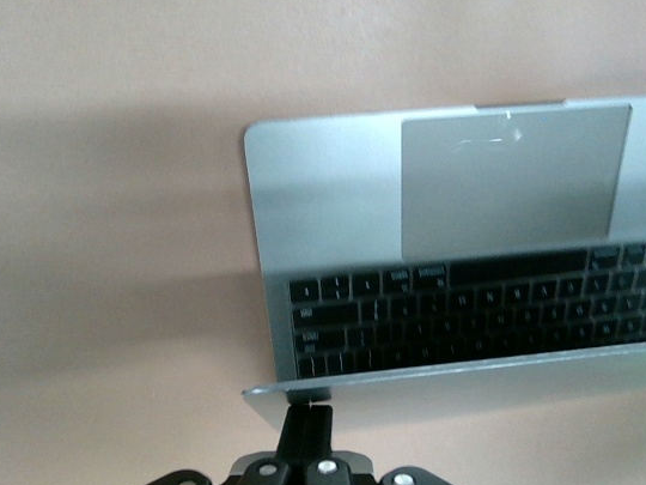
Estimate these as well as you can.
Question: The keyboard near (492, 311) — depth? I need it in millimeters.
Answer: 304

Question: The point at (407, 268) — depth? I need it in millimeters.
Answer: 285

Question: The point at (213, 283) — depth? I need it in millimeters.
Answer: 282

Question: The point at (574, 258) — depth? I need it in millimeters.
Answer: 295

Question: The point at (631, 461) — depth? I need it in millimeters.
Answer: 382

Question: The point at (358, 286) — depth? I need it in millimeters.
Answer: 287

